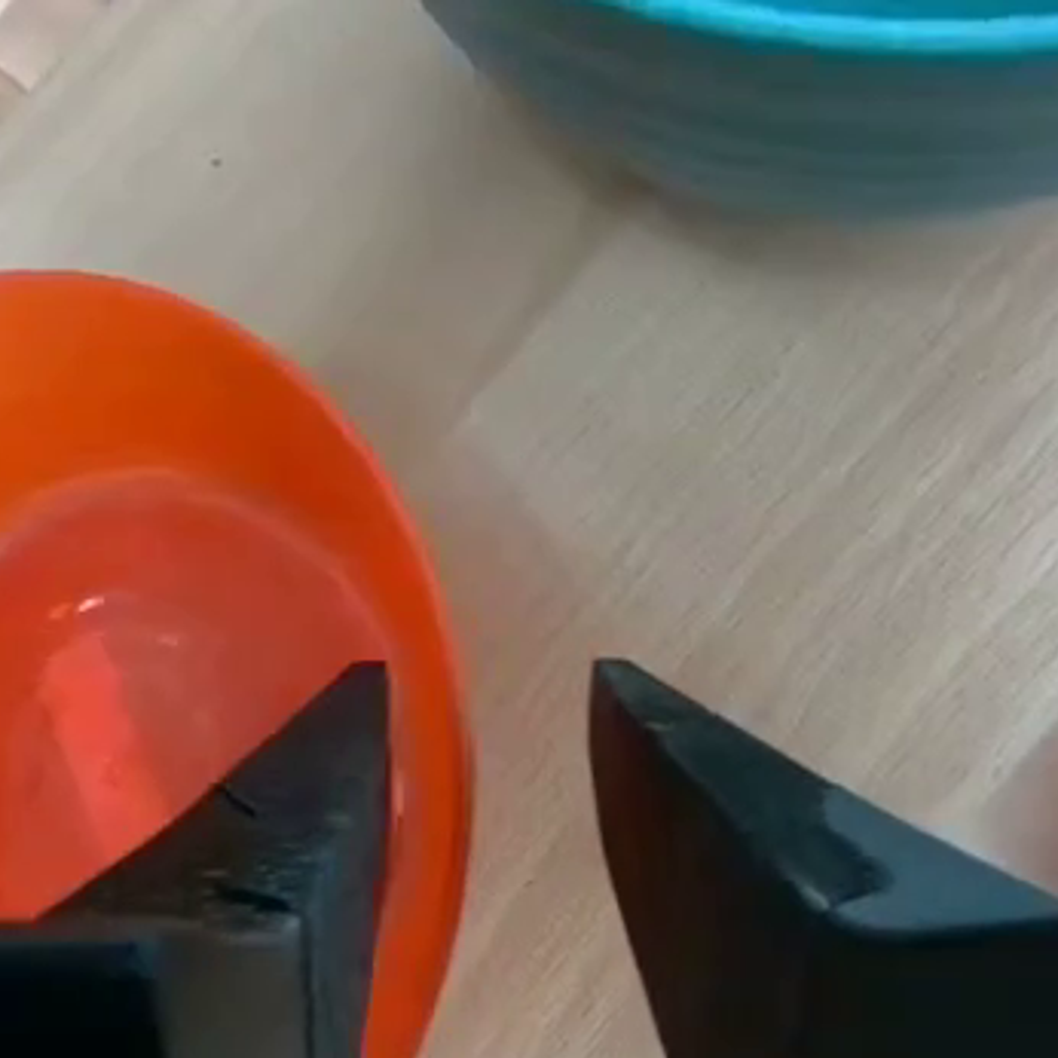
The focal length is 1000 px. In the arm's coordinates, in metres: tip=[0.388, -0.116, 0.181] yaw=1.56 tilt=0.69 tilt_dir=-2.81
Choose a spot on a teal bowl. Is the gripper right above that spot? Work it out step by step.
Teal bowl: pixel (778, 105)
Spot straight below the gripper: (560, 748)
Gap right in the image ~ 0.030 m
Gap up in the image ~ 0.048 m
Image right, in the arm's axes = (cos(yaw), sin(yaw)) = (cos(1.56), sin(1.56)) = (0.011, 1.000)
Image up, in the arm's axes = (-sin(yaw), cos(yaw)) = (-1.000, 0.011)
Move = gap right * image right + gap up * image up = 0.030 * (0.011, 1.000) + 0.048 * (-1.000, 0.011) = (-0.048, 0.031) m
New position = tip + move = (0.388, -0.116) + (-0.048, 0.031) = (0.340, -0.085) m
Length of the move = sqrt((-0.048)**2 + 0.031**2) = 0.057 m
Lined up (within 0.02 m)? 0.057 >= 0.02, so no
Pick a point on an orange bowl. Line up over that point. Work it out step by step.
Orange bowl: pixel (10, 551)
Spot straight below the gripper: (560, 748)
Gap right in the image ~ -0.082 m
Gap up in the image ~ 0.030 m
Image right, in the arm's axes = (cos(yaw), sin(yaw)) = (cos(1.56), sin(1.56)) = (0.011, 1.000)
Image up, in the arm's axes = (-sin(yaw), cos(yaw)) = (-1.000, 0.011)
Move = gap right * image right + gap up * image up = -0.082 * (0.011, 1.000) + 0.030 * (-1.000, 0.011) = (-0.031, -0.082) m
New position = tip + move = (0.388, -0.116) + (-0.031, -0.082) = (0.357, -0.198) m
Length of the move = sqrt((-0.031)**2 + (-0.082)**2) = 0.088 m
Lined up already (within 0.02 m)? 0.088 >= 0.02, so no
